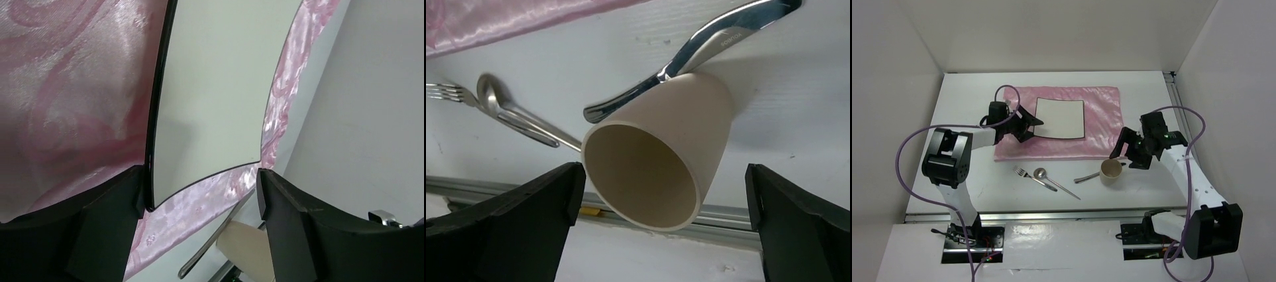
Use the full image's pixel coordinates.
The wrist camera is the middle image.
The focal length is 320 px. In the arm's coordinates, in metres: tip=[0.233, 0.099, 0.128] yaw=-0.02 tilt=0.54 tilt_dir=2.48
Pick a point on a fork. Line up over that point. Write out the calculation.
Fork: pixel (445, 92)
Going straight down, the gripper lands at: (686, 142)
Offset right in the picture ≈ -0.388 m
Offset up in the picture ≈ -0.082 m (measured parallel to the ground, though from here the point appears above the landing spot)
Picture right, in the arm's axes = (cos(yaw), sin(yaw)) = (cos(-0.02), sin(-0.02)) = (1.000, -0.020)
Picture up, in the arm's axes = (-sin(yaw), cos(yaw)) = (0.020, 1.000)
Move = offset right × picture right + offset up × picture up = -0.388 × (1.000, -0.020) + (-0.082) × (0.020, 1.000) = (-0.390, -0.074) m
Target = tip + move = (0.233, 0.099) + (-0.390, -0.074) = (-0.157, 0.025) m
Length of the move = √((-0.390)² + (-0.074)²) = 0.397 m
Lined up to begin with (within 0.02 m)? 0.397 ≥ 0.02, so no
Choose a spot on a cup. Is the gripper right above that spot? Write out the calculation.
Cup: pixel (657, 152)
Going straight down, the gripper lands at: (686, 142)
Offset right in the picture ≈ -0.039 m
Offset up in the picture ≈ -0.043 m
Picture right, in the arm's axes = (cos(yaw), sin(yaw)) = (cos(-0.02), sin(-0.02)) = (1.000, -0.020)
Picture up, in the arm's axes = (-sin(yaw), cos(yaw)) = (0.020, 1.000)
Move = offset right × picture right + offset up × picture up = -0.039 × (1.000, -0.020) + (-0.043) × (0.020, 1.000) = (-0.040, -0.042) m
Target = tip + move = (0.233, 0.099) + (-0.040, -0.042) = (0.193, 0.057) m
Length of the move = √((-0.040)² + (-0.042)²) = 0.058 m
Lined up (within 0.02 m)? 0.058 ≥ 0.02, so no
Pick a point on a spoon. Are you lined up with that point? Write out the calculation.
Spoon: pixel (501, 103)
Going straight down, the gripper lands at: (686, 142)
Offset right in the picture ≈ -0.282 m
Offset up in the picture ≈ -0.077 m (measured parallel to the ground, though from here the point appears above the landing spot)
Picture right, in the arm's axes = (cos(yaw), sin(yaw)) = (cos(-0.02), sin(-0.02)) = (1.000, -0.020)
Picture up, in the arm's axes = (-sin(yaw), cos(yaw)) = (0.020, 1.000)
Move = offset right × picture right + offset up × picture up = -0.282 × (1.000, -0.020) + (-0.077) × (0.020, 1.000) = (-0.284, -0.071) m
Target = tip + move = (0.233, 0.099) + (-0.284, -0.071) = (-0.051, 0.028) m
Length of the move = √((-0.284)² + (-0.071)²) = 0.293 m
Lined up (within 0.02 m)? 0.293 ≥ 0.02, so no
